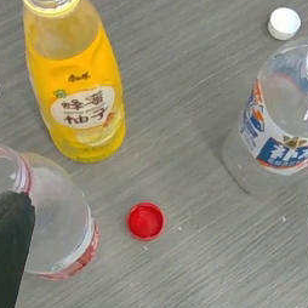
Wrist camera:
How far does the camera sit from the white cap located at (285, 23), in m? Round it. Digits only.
0.48
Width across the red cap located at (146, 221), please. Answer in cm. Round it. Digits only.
3
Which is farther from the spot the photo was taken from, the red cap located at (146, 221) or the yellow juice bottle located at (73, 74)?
red cap
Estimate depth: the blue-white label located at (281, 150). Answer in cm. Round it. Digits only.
32
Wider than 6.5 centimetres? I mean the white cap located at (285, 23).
No
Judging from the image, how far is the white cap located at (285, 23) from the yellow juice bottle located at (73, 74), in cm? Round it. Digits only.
27
